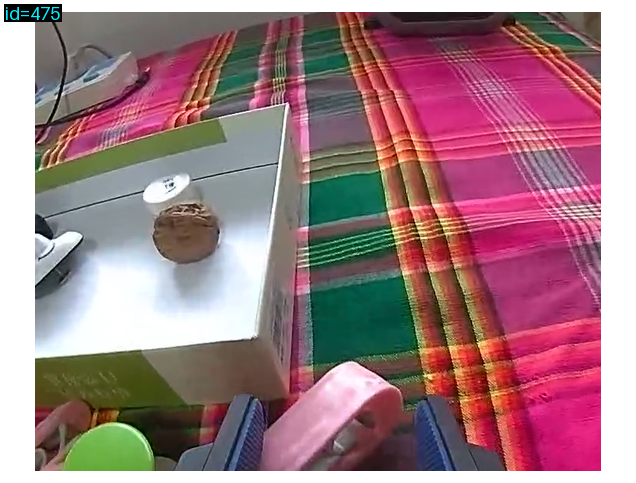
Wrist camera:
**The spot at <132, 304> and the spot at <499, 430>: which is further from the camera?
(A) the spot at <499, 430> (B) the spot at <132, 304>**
(B) the spot at <132, 304>

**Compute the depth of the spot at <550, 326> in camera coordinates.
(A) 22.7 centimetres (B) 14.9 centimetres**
(B) 14.9 centimetres

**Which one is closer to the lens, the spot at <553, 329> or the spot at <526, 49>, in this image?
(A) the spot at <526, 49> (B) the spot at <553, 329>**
(B) the spot at <553, 329>

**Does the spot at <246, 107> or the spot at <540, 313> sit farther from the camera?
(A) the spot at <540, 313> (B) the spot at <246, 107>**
(B) the spot at <246, 107>

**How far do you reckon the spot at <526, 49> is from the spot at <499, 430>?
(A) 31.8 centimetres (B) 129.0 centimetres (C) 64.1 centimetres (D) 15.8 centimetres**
(A) 31.8 centimetres

